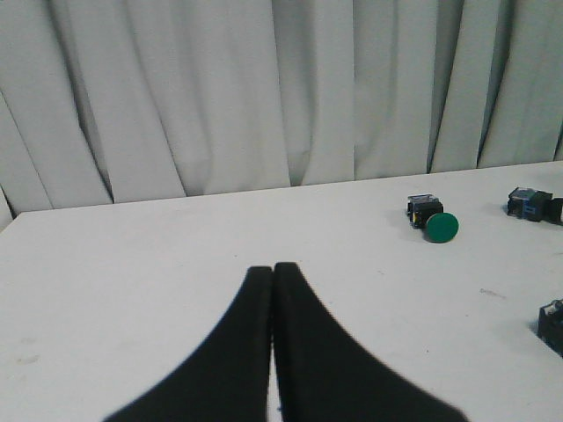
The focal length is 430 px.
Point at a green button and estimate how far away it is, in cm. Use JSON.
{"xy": [433, 219], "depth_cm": 51.4}
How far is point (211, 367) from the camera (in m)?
0.07
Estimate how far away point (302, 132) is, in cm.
65.1
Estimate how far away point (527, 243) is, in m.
0.53
